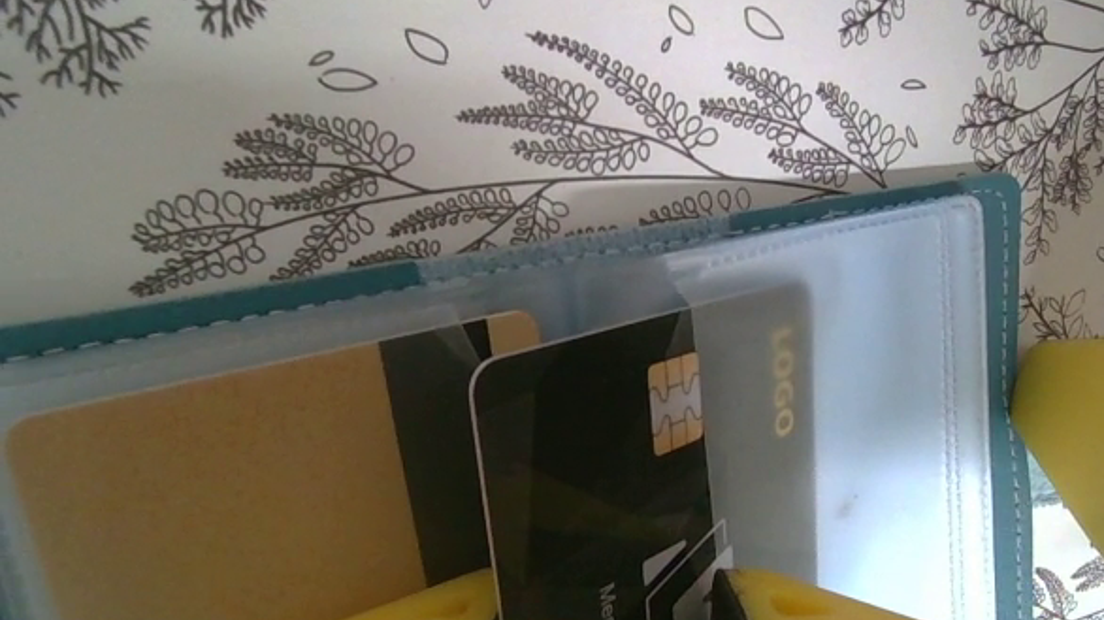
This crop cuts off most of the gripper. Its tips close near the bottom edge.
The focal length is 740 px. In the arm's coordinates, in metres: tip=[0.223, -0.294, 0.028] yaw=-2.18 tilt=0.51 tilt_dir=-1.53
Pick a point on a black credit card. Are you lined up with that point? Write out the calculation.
Black credit card: pixel (566, 462)
Spot straight below the gripper: (623, 601)
Error right in the image ≈ -0.012 m
Error up in the image ≈ 0.024 m
Image right, in the arm's axes = (cos(yaw), sin(yaw)) = (cos(-2.18), sin(-2.18)) = (-0.572, -0.820)
Image up, in the arm's axes = (-sin(yaw), cos(yaw)) = (0.820, -0.572)
Move = error right × image right + error up × image up = -0.012 × (-0.572, -0.820) + 0.024 × (0.820, -0.572) = (0.027, -0.004) m
Target = tip + move = (0.223, -0.294) + (0.027, -0.004) = (0.250, -0.298) m
Distance to move = √(0.027² + (-0.004)²) = 0.027 m
Lined up (within 0.02 m)? 0.027 ≥ 0.02, so no
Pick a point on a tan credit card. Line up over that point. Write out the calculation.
Tan credit card: pixel (210, 502)
Spot straight below the gripper: (623, 601)
Error right in the image ≈ -0.046 m
Error up in the image ≈ 0.020 m
Image right, in the arm's axes = (cos(yaw), sin(yaw)) = (cos(-2.18), sin(-2.18)) = (-0.572, -0.820)
Image up, in the arm's axes = (-sin(yaw), cos(yaw)) = (0.820, -0.572)
Move = error right × image right + error up × image up = -0.046 × (-0.572, -0.820) + 0.020 × (0.820, -0.572) = (0.043, 0.026) m
Target = tip + move = (0.223, -0.294) + (0.043, 0.026) = (0.266, -0.268) m
Distance to move = √(0.043² + 0.026²) = 0.050 m
Already lined up (within 0.02 m)? 0.050 ≥ 0.02, so no
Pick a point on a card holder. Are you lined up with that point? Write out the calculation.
Card holder: pixel (884, 391)
Spot straight below the gripper: (623, 601)
Error right in the image ≈ 0.053 m
Error up in the image ≈ 0.020 m
Image right, in the arm's axes = (cos(yaw), sin(yaw)) = (cos(-2.18), sin(-2.18)) = (-0.572, -0.820)
Image up, in the arm's axes = (-sin(yaw), cos(yaw)) = (0.820, -0.572)
Move = error right × image right + error up × image up = 0.053 × (-0.572, -0.820) + 0.020 × (0.820, -0.572) = (-0.014, -0.055) m
Target = tip + move = (0.223, -0.294) + (-0.014, -0.055) = (0.209, -0.349) m
Distance to move = √((-0.014)² + (-0.055)²) = 0.057 m
Lined up (within 0.02 m)? 0.057 ≥ 0.02, so no
